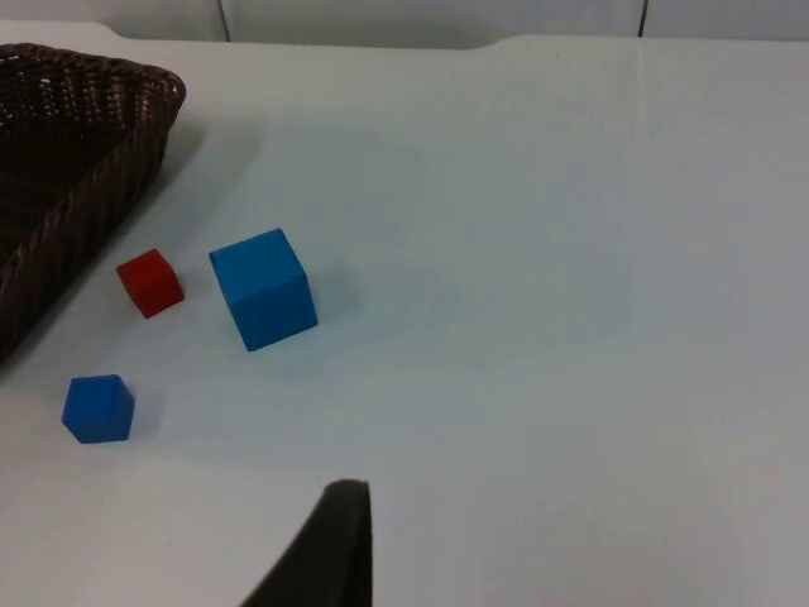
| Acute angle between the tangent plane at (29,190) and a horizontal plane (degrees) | 0 |
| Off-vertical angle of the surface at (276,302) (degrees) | 1 |
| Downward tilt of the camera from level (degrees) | 48 |
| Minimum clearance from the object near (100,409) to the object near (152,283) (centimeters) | 6.9 |
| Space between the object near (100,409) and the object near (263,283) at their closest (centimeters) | 7.2 |
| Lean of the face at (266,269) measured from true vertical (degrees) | 90 |
